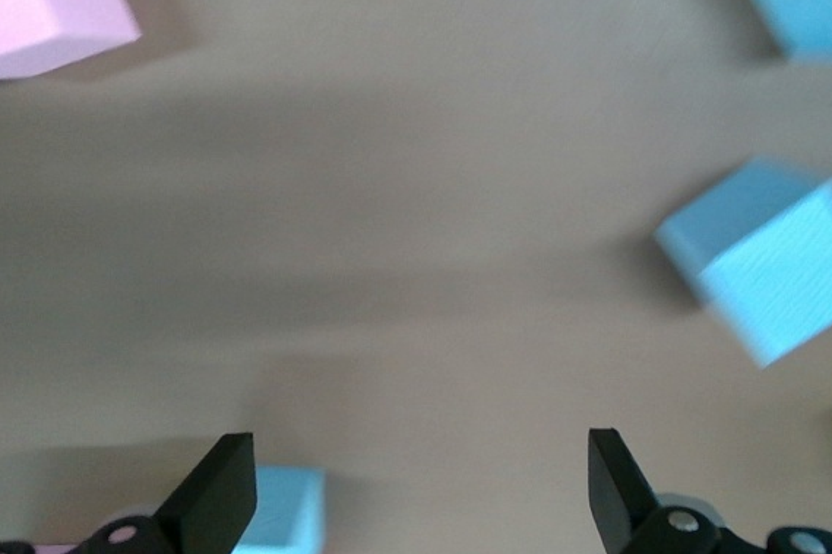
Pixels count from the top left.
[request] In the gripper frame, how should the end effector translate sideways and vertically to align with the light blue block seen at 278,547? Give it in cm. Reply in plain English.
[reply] The in-plane displacement from the gripper axis to the light blue block seen at 278,547 amounts to 8.2 cm to the left and 11.6 cm down.
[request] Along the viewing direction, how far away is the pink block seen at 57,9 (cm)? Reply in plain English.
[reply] Looking through the camera, the pink block seen at 57,9 is about 21.3 cm away.
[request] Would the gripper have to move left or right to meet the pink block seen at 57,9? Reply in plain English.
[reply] In the photo, the pink block seen at 57,9 is found to the left of the gripper.
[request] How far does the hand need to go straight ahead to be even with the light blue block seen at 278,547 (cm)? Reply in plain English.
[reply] Measured along the approach axis, the fingertips are short of the light blue block seen at 278,547 by 11.5 cm.
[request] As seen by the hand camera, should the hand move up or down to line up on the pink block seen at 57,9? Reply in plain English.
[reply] In the camera picture, the vertical way to aim at the pink block seen at 57,9 is up.
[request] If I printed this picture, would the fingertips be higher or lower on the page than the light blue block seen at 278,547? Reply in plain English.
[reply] The fingertips are higher in the picture.
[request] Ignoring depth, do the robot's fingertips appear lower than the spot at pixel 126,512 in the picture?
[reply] No.
